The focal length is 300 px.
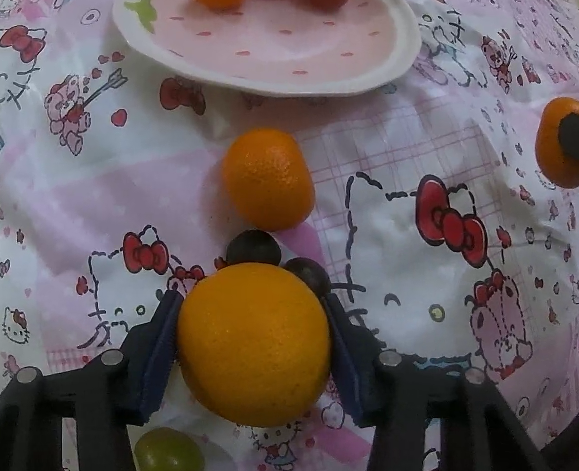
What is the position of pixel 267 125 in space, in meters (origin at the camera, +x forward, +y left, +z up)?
(0.148, 0.011, 0.056)

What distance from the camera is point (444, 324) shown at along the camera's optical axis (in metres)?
0.138

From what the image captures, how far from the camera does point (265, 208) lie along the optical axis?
0.118m

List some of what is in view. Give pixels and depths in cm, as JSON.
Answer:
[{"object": "small orange mandarin", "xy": [268, 177], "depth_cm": 11.4}, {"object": "green grape", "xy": [168, 459], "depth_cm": 9.3}, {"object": "pink cartoon-print cloth", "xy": [422, 211], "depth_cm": 15.3}, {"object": "pink strawberry-shaped plate", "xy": [372, 68], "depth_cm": 15.1}]

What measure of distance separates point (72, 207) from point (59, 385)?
0.310ft

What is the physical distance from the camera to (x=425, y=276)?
0.147 metres

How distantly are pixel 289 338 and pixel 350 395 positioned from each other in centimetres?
2.5

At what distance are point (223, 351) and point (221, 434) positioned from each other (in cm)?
6.7

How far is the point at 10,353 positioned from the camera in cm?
9.3

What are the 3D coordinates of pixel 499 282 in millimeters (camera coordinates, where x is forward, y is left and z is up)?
(146, -123, -28)

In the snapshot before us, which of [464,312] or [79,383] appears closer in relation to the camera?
[79,383]

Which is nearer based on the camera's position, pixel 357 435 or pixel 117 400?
pixel 117 400

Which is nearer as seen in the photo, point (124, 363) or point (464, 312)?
point (124, 363)

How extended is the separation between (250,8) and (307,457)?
26.6cm

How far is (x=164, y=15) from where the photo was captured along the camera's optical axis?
14.7 cm

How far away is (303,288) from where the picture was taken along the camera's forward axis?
0.103 m

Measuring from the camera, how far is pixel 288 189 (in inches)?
4.58

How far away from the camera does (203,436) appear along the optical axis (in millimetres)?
115
